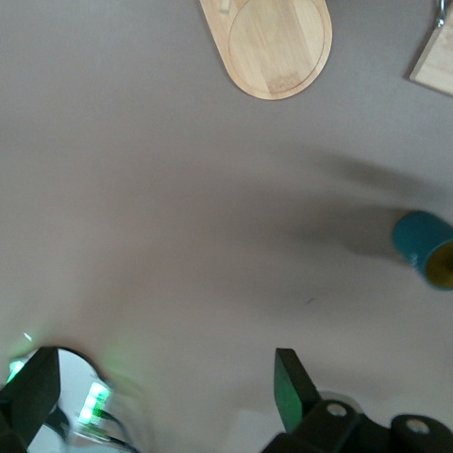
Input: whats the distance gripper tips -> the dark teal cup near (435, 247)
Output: 44.3 cm
